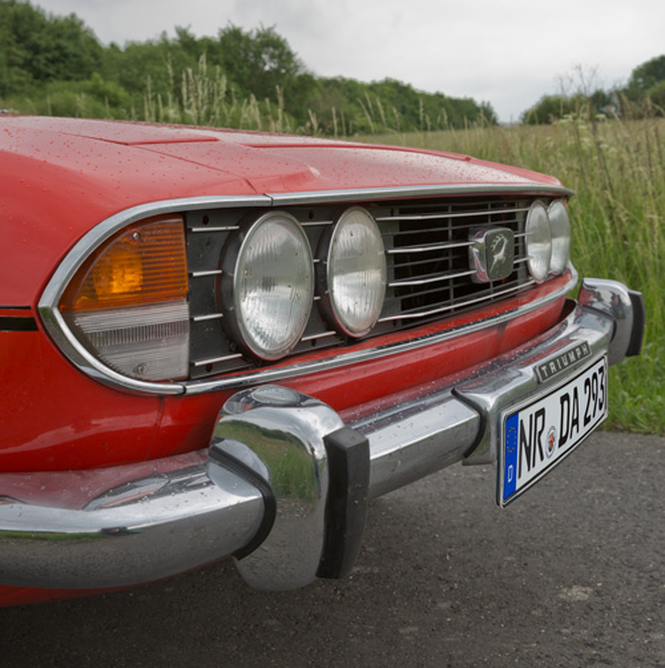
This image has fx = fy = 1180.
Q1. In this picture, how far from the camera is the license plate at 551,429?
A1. 1.80 m.

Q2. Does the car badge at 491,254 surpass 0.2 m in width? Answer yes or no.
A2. No.

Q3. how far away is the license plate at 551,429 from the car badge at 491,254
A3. 0.28 m.

